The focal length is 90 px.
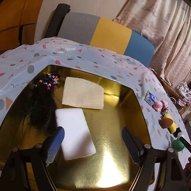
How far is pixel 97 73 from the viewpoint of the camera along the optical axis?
1.245 ft

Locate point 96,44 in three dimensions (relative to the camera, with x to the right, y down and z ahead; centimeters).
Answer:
(1.0, -54.2, 84.4)

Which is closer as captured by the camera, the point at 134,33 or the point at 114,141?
the point at 114,141

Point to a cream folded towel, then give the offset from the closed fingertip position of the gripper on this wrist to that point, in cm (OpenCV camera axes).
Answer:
(83, 94), offset (-2.6, -4.8, 9.6)

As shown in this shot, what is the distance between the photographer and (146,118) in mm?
292

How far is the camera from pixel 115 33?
0.783 m

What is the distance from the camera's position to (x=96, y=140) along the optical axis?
171mm

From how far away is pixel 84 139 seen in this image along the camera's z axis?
0.471 feet

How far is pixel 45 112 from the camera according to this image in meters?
0.150

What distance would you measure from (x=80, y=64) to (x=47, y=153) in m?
0.381

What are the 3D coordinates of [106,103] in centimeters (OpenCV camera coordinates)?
(3.3, 2.2, 26.4)

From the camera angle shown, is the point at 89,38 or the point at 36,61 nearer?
the point at 36,61

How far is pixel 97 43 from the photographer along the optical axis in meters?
0.839

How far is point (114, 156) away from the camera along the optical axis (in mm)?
155

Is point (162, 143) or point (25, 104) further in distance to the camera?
point (162, 143)

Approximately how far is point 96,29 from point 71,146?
999mm

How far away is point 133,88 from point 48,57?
16.34 inches

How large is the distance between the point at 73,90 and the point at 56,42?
579mm

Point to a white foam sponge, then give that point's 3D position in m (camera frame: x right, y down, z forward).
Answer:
[76,132], at (-0.034, 0.064, 0.146)
